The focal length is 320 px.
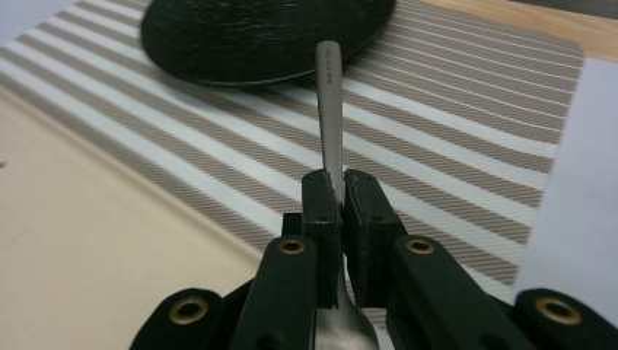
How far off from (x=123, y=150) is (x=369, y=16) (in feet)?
0.650

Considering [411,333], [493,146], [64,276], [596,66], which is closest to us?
[411,333]

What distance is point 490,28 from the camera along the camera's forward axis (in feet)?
0.815

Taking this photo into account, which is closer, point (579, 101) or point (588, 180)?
point (588, 180)

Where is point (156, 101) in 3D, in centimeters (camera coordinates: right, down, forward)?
(-11.2, -5.4, 23.3)

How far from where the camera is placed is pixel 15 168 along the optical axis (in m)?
0.206

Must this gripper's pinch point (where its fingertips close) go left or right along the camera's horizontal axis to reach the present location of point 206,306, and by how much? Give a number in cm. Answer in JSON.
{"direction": "left", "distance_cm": 2.7}

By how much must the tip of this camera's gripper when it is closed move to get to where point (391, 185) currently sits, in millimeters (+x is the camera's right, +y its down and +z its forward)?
(37, 0, 62)

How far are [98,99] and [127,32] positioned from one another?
0.299ft

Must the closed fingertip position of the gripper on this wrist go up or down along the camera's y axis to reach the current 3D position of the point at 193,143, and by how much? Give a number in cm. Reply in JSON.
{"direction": "up", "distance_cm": 2.7}

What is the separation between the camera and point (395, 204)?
168 mm

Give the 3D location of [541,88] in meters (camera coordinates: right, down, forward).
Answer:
(0.152, -0.056, 0.205)

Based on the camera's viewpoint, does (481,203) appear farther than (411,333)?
Yes

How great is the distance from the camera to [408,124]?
0.198m

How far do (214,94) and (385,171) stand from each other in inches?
5.34

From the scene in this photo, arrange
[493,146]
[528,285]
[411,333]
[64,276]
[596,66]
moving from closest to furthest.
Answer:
[411,333] < [528,285] < [64,276] < [493,146] < [596,66]

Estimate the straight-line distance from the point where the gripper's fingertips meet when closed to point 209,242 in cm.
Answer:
8.3

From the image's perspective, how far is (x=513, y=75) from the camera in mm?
214

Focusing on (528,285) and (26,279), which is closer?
(528,285)

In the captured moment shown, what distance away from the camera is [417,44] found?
0.795 ft

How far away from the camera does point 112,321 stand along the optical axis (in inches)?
5.74

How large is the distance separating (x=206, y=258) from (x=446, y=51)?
21.8cm

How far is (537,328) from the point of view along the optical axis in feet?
0.169

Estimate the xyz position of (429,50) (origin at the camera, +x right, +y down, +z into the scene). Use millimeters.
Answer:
(91, -93, 237)

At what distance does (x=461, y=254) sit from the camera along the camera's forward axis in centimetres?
15.0

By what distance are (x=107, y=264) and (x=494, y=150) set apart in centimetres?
22.0

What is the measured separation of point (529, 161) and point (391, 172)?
0.077 metres
